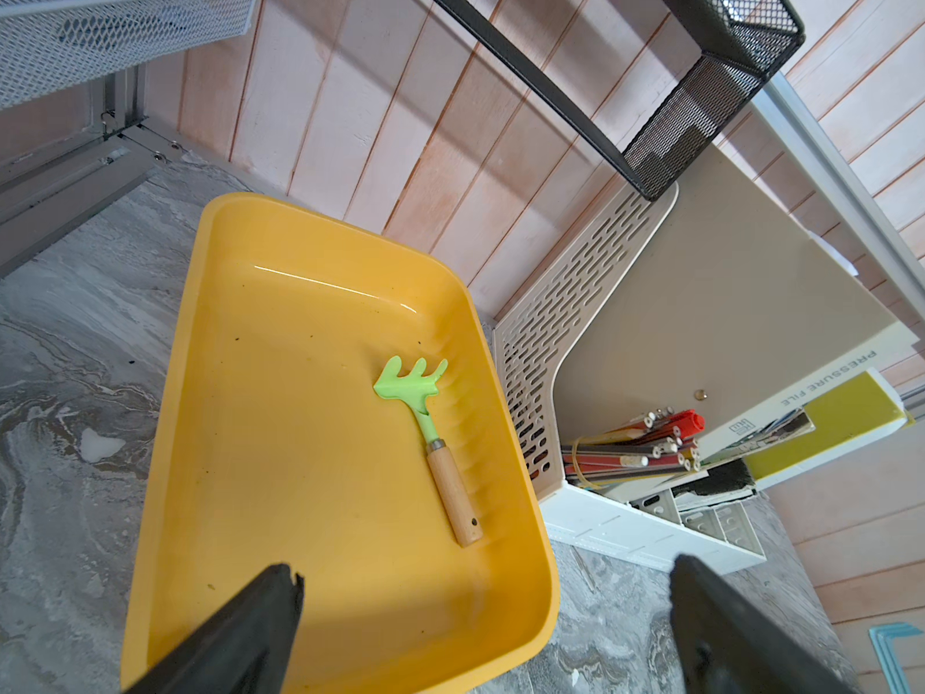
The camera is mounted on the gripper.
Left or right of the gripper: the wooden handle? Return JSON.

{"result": "left"}

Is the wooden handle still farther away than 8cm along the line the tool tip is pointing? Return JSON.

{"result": true}

